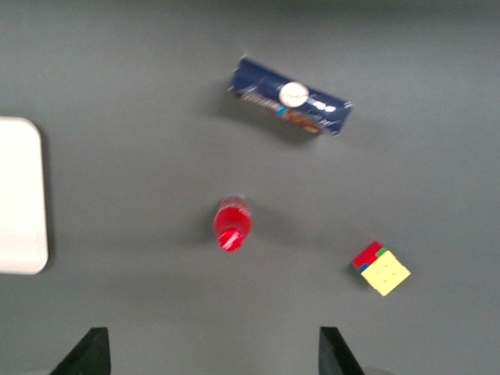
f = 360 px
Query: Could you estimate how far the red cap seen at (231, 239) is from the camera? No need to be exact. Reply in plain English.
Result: Seen from the camera, the red cap seen at (231, 239) lies at a depth of 43 centimetres.
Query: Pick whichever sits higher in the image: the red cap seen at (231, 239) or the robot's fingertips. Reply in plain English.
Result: In the image, the red cap seen at (231, 239) appears higher than the robot's fingertips.
